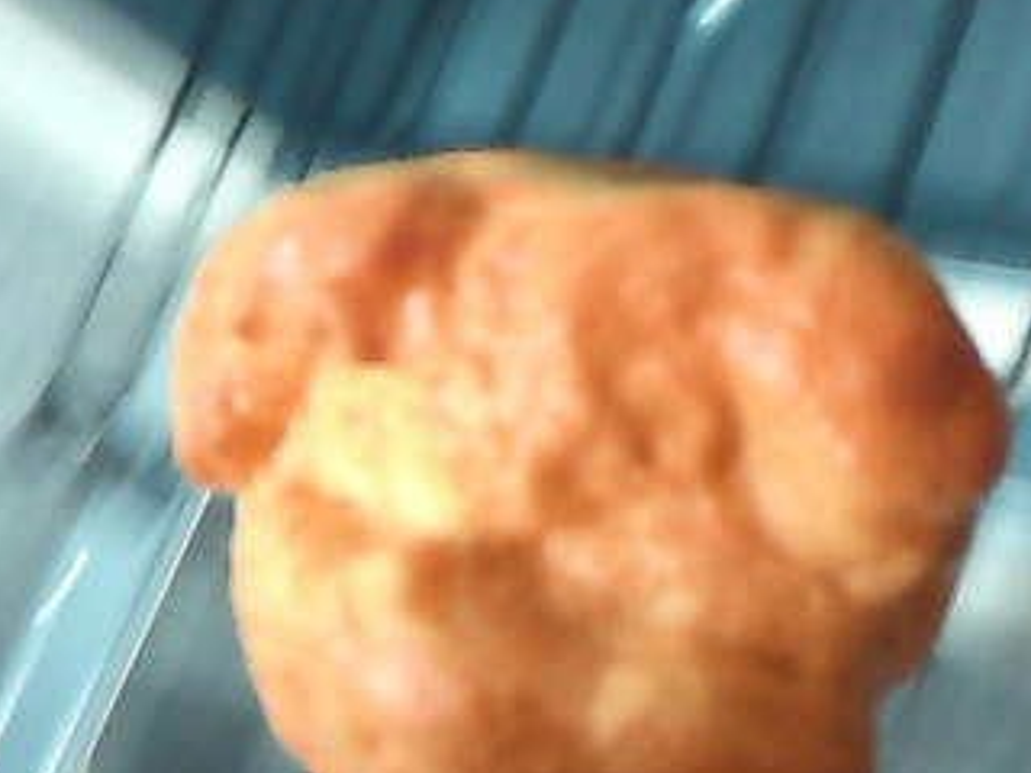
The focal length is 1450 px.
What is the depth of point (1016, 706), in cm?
23.3
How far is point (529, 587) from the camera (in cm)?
8.0
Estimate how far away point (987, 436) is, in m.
0.082
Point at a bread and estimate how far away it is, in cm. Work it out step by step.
Pixel: (610, 458)
Opposite edges: (179, 353), (930, 643)
Size in the image = √((930 - 179)² + (643 - 353)²) = 805 px
Physical size ≈ 4.8 cm
Depth = focal length × physical size / size in the image = 1450 × 4.8 / 805 = 8.6 cm
